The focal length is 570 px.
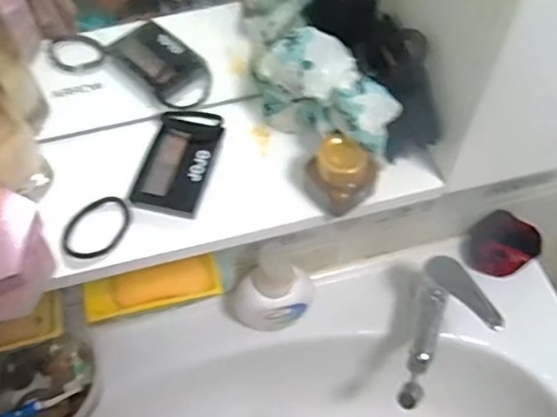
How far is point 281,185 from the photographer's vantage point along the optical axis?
39.7cm

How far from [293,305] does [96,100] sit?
34.8 cm

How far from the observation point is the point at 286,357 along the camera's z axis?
31.18 inches

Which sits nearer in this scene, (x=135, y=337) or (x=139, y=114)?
(x=139, y=114)

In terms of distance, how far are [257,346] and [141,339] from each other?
160 millimetres

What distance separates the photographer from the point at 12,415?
1.952ft

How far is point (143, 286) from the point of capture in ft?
1.799

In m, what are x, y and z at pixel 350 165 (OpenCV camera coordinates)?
(0.044, -0.027, 0.353)

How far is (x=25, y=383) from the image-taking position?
0.676m

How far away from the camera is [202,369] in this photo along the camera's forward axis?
75.4 cm

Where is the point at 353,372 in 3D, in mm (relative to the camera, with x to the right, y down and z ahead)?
(104, 228, 798)

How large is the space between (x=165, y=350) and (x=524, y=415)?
0.456 metres

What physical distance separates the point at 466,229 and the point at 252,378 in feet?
1.147

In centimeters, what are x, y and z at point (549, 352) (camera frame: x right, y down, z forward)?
(33.4, 17.7, 71.2)

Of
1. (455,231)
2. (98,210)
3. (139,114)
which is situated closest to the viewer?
(98,210)

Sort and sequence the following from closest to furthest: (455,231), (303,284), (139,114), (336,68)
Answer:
1. (336,68)
2. (139,114)
3. (303,284)
4. (455,231)

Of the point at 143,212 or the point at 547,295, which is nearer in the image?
the point at 143,212

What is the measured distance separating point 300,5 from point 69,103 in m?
0.189

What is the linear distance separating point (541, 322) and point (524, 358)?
0.162 ft

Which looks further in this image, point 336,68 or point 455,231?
point 455,231

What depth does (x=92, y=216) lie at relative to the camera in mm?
375

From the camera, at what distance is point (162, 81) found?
1.402ft

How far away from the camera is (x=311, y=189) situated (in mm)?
372
